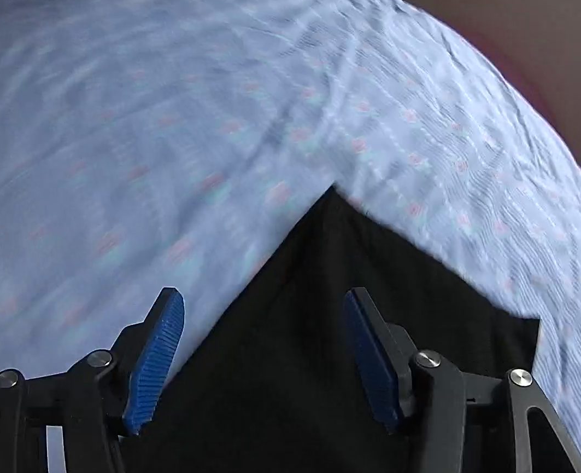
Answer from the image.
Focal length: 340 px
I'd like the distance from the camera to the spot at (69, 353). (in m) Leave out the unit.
0.202
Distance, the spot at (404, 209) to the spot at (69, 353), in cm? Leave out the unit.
31.6
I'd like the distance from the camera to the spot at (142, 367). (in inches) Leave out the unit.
2.9
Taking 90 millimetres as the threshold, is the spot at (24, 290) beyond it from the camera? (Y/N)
Y
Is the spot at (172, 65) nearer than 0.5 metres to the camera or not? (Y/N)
Y
